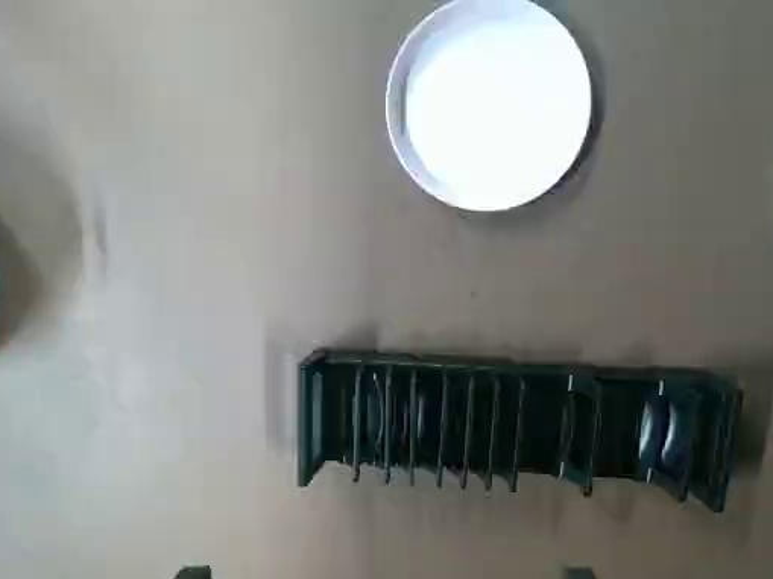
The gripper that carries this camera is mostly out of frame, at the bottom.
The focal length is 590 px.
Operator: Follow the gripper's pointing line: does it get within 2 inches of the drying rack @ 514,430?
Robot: no
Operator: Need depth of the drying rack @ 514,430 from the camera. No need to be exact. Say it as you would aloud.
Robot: twenty-two inches
